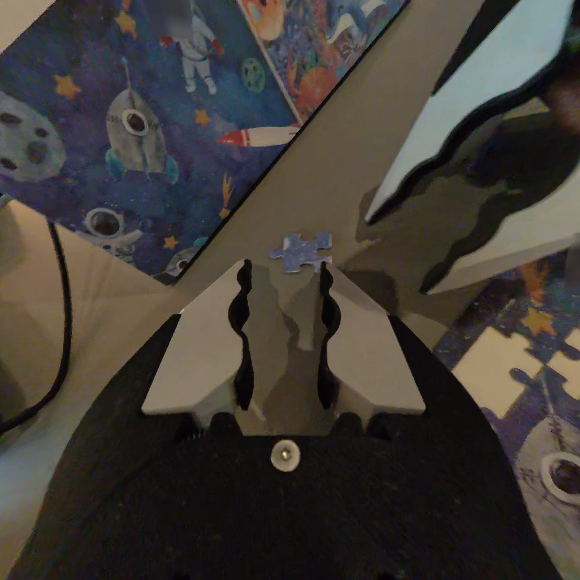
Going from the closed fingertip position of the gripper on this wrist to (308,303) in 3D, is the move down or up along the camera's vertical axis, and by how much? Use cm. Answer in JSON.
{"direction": "down", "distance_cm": 2.3}

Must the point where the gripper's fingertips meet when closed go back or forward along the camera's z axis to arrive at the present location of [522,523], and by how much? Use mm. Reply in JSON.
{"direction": "back", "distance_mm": 108}

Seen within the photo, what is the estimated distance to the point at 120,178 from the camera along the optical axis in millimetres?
128

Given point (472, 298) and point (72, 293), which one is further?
point (72, 293)

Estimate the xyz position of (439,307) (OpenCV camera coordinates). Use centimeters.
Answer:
(8.8, 1.1, 14.3)

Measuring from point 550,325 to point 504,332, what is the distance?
0.023 m

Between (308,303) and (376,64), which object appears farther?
(376,64)

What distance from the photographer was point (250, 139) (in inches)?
6.35

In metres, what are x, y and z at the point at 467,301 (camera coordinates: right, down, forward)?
(0.103, 0.007, 0.141)

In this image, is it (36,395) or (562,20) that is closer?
(562,20)

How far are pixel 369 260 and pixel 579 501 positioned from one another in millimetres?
152

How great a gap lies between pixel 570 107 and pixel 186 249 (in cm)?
21.5

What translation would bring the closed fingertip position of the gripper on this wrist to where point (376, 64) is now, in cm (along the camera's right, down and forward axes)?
(6.7, -16.0, 3.5)

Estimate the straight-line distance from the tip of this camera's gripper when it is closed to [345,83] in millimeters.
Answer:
156

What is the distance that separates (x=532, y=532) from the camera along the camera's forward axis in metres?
0.044

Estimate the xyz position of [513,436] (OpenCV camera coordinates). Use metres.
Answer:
(0.114, 0.075, 0.124)

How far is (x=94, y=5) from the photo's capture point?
10.2 cm

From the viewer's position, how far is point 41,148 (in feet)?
0.355

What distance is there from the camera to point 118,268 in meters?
0.181

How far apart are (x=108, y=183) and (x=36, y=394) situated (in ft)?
0.507

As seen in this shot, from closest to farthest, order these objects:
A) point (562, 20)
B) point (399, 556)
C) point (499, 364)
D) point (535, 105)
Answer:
1. point (399, 556)
2. point (562, 20)
3. point (499, 364)
4. point (535, 105)

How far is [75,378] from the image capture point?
0.543ft

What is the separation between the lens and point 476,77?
0.323 feet

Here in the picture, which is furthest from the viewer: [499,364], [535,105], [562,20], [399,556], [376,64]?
[376,64]

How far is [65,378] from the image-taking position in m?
0.166

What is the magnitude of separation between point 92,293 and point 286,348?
0.149m

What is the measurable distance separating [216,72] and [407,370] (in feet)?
0.579
